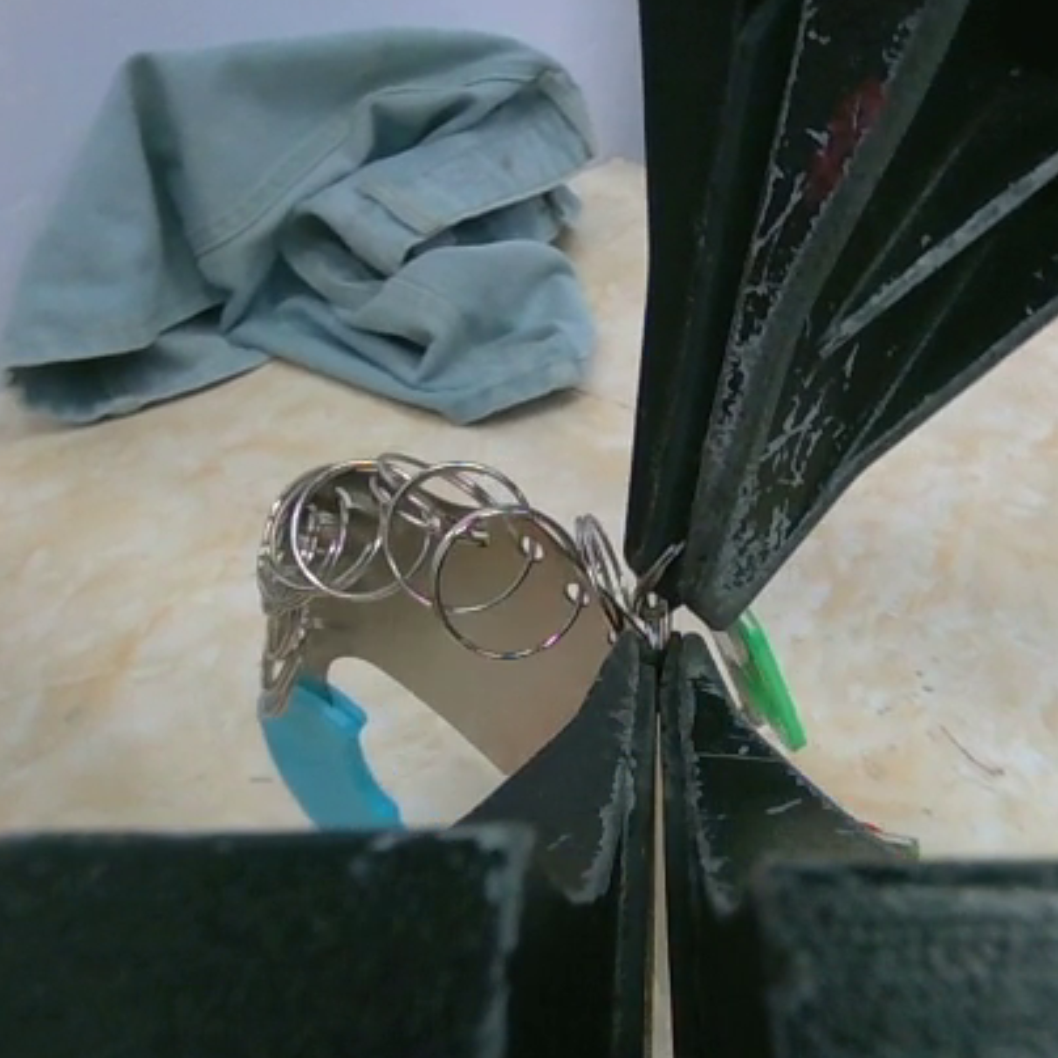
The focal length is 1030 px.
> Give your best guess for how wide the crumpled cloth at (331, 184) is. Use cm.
16.8 cm.
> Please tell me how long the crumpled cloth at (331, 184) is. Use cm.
28.9 cm.
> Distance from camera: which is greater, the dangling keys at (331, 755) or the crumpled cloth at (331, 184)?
The crumpled cloth.
